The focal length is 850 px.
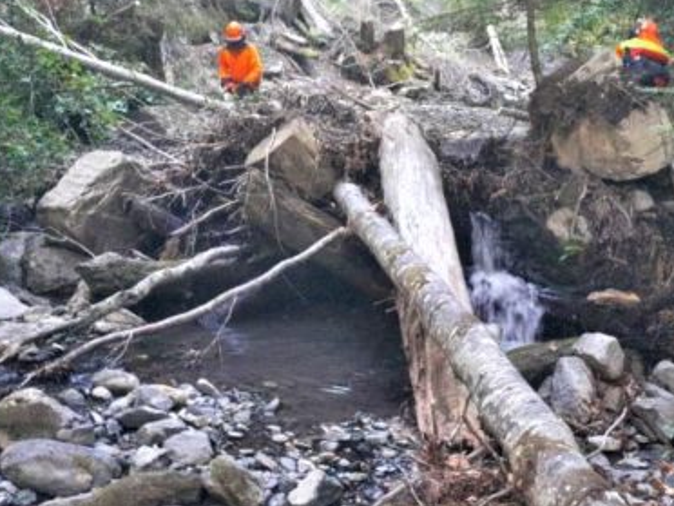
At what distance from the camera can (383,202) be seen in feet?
26.4

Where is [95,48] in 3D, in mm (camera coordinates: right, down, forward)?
(-3365, -2853, 11709)

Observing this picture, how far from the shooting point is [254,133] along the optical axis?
8.77 metres

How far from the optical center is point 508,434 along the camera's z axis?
4.34m

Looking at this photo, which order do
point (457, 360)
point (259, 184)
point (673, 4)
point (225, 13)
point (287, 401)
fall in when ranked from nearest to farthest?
1. point (457, 360)
2. point (287, 401)
3. point (259, 184)
4. point (673, 4)
5. point (225, 13)

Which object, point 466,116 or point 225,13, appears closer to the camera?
point 466,116

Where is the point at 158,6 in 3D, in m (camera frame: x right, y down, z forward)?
(-2.88, -3.98, 13.53)

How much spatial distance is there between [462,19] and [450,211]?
2.30m

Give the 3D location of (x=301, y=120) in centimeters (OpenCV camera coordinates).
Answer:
(-35, -132, 840)

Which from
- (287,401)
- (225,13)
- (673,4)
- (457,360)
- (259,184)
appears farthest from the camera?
(225,13)

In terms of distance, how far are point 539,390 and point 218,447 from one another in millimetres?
2399

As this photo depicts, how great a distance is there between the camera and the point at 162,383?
7.08m

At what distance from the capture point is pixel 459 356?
5.13m

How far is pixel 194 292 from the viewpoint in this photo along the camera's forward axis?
8849 millimetres

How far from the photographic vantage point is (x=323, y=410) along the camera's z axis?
22.2 ft

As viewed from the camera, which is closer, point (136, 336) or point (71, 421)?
point (71, 421)

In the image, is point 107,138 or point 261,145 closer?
point 261,145

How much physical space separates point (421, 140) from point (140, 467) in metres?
4.24

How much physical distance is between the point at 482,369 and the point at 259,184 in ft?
13.1

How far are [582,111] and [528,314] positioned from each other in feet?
6.51

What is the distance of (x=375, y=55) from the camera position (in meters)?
14.0

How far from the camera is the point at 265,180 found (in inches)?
324

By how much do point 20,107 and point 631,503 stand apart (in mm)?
8309
